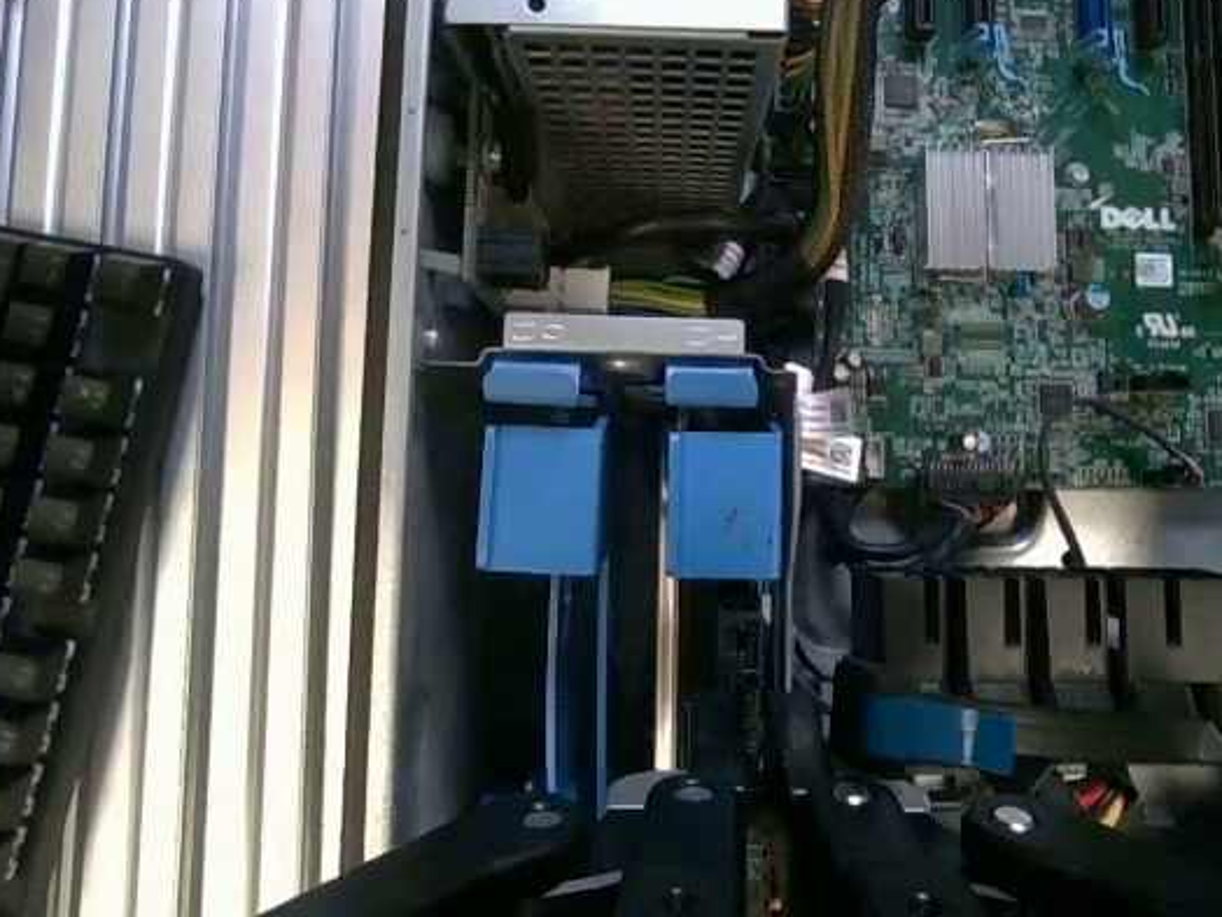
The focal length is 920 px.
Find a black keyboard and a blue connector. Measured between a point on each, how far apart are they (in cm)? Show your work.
Black keyboard: pixel (61, 334), depth ≈ 29.3 cm
Blue connector: pixel (1097, 36), depth ≈ 30.8 cm
Offset across the image ≈ 35.5 cm
Depth offset = 30.8 - 29.3 = 1.5 cm
Total distance = sqrt(offset across the image^2 + depth offset^2) = sqrt(35.5^2 + 1.5^2) = 35.5 cm
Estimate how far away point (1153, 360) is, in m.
0.308
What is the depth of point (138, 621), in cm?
31.5
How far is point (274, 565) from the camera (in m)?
0.320
